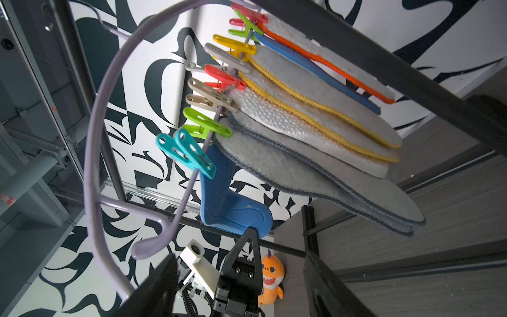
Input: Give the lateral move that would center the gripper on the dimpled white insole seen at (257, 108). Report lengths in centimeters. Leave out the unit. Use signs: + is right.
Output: 1.3
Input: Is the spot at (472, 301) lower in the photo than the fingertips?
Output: yes
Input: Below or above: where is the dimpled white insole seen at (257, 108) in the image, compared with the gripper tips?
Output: above
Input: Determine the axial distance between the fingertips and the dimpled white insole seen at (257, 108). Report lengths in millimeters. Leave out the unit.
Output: 134
